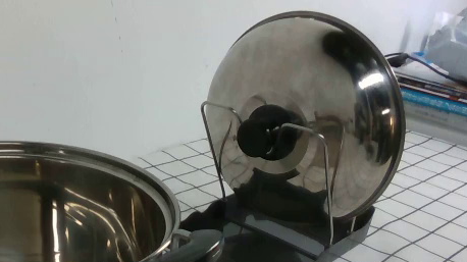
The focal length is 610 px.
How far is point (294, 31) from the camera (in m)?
0.56
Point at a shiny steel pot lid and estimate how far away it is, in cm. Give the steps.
Location: (303, 68)
Edge pixels: (300, 11), (309, 219)
Apparent size = sqrt((309 - 300)**2 + (219 - 11)**2) = 208 px
Real size ~ 19.2 cm
Depth = focal length * real size / apparent size = 610 * 19.2 / 208 = 56.3 cm
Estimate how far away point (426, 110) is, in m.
1.14
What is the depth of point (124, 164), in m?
0.48
